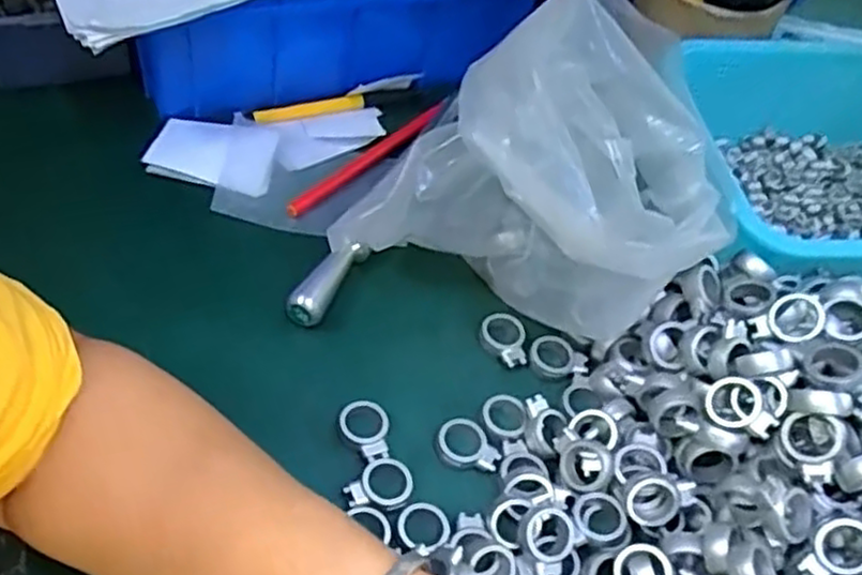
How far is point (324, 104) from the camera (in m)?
0.541
